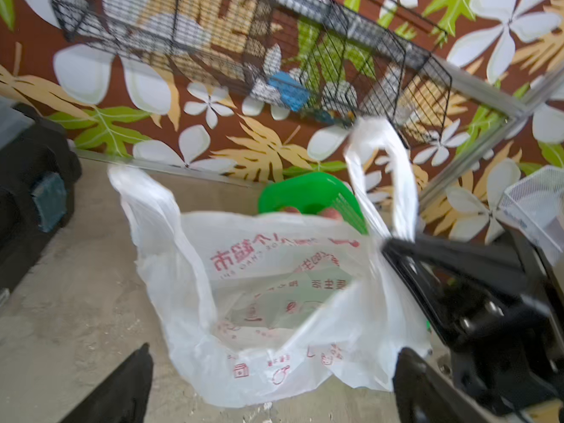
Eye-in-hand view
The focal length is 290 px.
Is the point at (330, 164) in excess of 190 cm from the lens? Nope.
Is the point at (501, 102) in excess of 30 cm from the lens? Yep.
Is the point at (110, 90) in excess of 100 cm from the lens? Nope.
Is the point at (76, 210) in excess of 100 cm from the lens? Nope.
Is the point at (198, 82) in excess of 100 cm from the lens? Nope.
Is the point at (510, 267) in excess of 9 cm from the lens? Yep.
